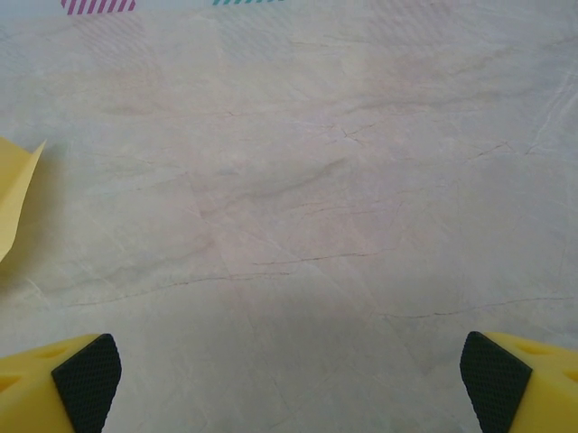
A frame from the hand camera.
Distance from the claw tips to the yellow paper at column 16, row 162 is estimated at 9.3 in.
